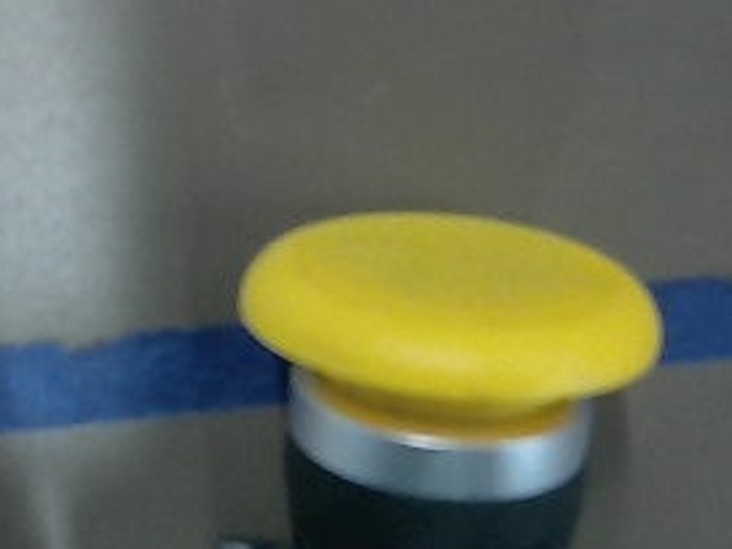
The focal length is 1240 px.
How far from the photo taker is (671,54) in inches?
5.29

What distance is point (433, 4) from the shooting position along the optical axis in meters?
0.130

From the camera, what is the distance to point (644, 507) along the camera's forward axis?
147 millimetres

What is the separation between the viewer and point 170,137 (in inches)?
5.16

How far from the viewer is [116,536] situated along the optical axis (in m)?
0.141

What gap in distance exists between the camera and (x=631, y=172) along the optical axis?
0.137 m

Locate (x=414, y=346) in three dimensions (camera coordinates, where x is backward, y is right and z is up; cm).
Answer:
(-10.9, 0.4, -0.6)

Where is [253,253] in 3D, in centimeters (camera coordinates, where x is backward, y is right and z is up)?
(-13.5, -1.2, 0.2)

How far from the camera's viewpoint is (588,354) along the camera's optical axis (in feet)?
0.365

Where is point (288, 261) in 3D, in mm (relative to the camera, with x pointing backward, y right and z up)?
(-114, -7, 1)

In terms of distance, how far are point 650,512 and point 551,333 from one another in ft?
0.153

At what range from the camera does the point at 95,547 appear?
14.2cm

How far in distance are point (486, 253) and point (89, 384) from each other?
0.048 metres

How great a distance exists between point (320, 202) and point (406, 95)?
15 mm

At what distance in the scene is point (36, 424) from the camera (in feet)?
0.450

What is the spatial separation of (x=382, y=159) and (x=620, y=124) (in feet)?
0.086

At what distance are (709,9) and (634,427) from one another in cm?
4.7

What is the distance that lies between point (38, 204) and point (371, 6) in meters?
0.041
